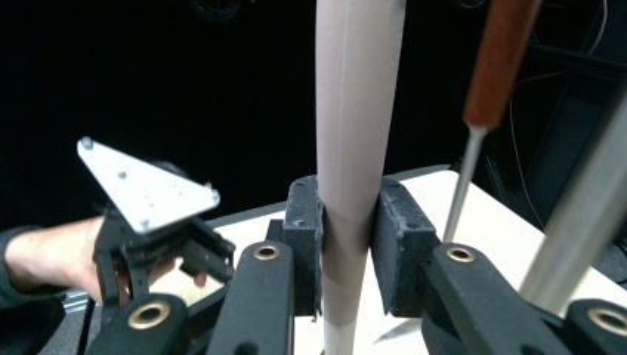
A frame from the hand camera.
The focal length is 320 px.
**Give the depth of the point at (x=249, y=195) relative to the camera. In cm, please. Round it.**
Around 121 cm.

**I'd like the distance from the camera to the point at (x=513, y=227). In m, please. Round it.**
About 0.50 m from the camera.

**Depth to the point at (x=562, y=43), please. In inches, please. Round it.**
41 in or so.

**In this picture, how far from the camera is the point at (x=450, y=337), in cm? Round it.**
Looks like 6 cm.

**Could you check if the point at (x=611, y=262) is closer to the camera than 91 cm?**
nope

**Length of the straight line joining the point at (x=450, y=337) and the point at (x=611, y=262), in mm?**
I'd say 1729 mm.

